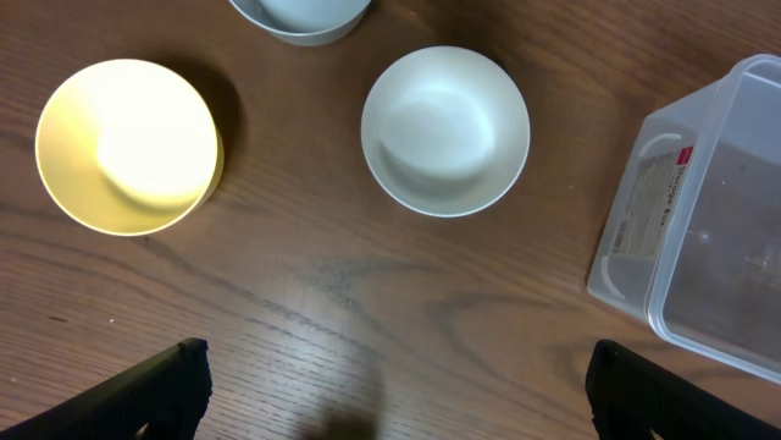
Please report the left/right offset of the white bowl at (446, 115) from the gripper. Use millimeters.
Right by 43 mm.
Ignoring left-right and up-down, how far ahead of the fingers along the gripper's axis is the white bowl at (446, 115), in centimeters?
~25.5 cm.
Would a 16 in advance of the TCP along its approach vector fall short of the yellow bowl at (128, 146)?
No.
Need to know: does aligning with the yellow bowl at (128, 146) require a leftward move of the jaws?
Yes.
